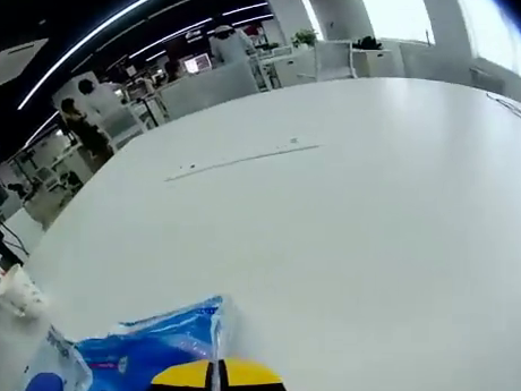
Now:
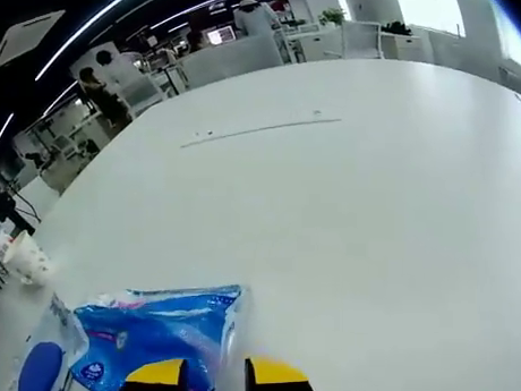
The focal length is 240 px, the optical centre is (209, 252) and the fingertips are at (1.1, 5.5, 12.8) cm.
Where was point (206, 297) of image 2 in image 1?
[193, 311]
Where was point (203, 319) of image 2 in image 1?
[192, 326]
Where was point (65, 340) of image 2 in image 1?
[64, 370]
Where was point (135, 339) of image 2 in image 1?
[135, 360]
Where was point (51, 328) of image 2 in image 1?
[50, 359]
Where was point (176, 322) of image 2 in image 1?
[169, 334]
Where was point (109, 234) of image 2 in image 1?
[99, 268]
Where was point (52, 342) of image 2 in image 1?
[53, 373]
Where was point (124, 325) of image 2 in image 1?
[123, 350]
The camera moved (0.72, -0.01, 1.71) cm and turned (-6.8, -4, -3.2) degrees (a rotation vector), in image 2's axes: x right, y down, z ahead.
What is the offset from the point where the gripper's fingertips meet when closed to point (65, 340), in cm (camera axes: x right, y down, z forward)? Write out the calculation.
In image 1: (64, 370)
Lens distortion: too large to triangulate
Depth by eye ≈ 21.8 cm
Right of the camera ≈ -16.0 cm
Down from the camera ≈ 9.7 cm
From the fingertips = (right, down, depth) − fingertips = (-16.0, 9.7, 21.8) − (1.1, 5.5, 12.8) = (-17.1, 4.2, 9.0) cm
Between the fingers? no
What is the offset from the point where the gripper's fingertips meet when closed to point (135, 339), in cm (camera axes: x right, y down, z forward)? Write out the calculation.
In image 1: (135, 360)
Lens distortion: too large to triangulate
Depth by eye ≈ 14.2 cm
Right of the camera ≈ -4.8 cm
Down from the camera ≈ 5.6 cm
From the fingertips = (right, down, depth) − fingertips = (-4.8, 5.6, 14.2) − (1.1, 5.5, 12.8) = (-5.9, 0.1, 1.4) cm
Between the fingers? no
